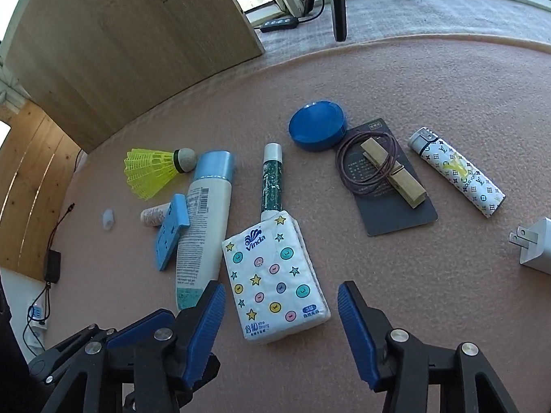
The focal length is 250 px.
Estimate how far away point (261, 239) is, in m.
0.16
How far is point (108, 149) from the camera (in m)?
0.44
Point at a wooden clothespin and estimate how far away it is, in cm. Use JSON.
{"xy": [395, 173], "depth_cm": 15.2}
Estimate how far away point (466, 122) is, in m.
0.15
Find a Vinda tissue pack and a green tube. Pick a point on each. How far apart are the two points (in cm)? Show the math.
Vinda tissue pack: pixel (271, 277), depth ≈ 14.9 cm
Green tube: pixel (272, 179), depth ≈ 19.3 cm
Difference in the image plane ≈ 6.6 cm
Depth difference = 19.3 - 14.9 = 4.4 cm
Straight-line distance = √(difference in the image plane² + depth difference²) = √(6.6² + 4.4²) = 7.9 cm
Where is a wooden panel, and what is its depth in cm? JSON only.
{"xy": [125, 33], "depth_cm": 25.4}
